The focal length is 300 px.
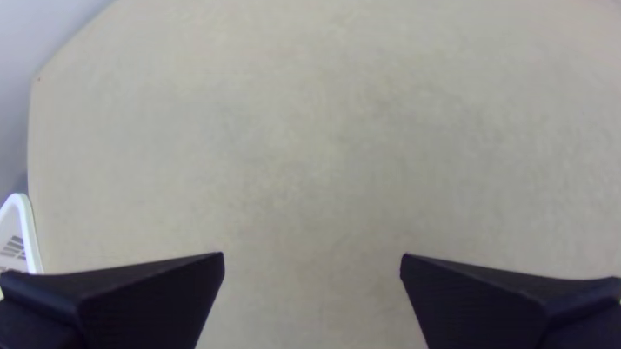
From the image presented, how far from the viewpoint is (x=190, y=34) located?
11.22 inches

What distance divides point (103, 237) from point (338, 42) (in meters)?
0.282

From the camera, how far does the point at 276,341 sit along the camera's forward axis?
18.5cm

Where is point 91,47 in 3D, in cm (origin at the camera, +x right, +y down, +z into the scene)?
(-31.6, -18.8, 32.1)

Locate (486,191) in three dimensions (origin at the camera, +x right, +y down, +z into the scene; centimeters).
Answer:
(13.1, 1.2, 19.7)

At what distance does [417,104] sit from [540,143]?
118 mm

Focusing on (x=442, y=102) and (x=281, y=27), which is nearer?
(x=442, y=102)

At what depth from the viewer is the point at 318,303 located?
19.0cm

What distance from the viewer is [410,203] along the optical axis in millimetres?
202

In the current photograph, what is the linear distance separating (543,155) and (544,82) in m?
0.084

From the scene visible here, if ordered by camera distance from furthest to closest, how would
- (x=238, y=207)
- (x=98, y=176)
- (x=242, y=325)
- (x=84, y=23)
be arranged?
(x=84, y=23) > (x=98, y=176) > (x=238, y=207) > (x=242, y=325)

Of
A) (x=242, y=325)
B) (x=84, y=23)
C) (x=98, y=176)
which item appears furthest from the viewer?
(x=84, y=23)

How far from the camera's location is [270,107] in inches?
9.46

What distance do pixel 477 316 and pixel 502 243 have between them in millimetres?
159

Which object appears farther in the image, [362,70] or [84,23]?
[84,23]

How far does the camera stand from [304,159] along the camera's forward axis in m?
0.222

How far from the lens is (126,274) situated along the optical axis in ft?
0.196

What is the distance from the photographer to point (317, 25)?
26.3cm

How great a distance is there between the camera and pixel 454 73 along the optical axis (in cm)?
23.0

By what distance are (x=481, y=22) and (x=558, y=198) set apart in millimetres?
189

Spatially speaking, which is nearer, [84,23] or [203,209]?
[203,209]

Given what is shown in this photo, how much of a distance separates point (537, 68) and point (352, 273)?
26.5cm

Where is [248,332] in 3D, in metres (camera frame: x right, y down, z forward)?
(-0.044, 0.112, 0.189)
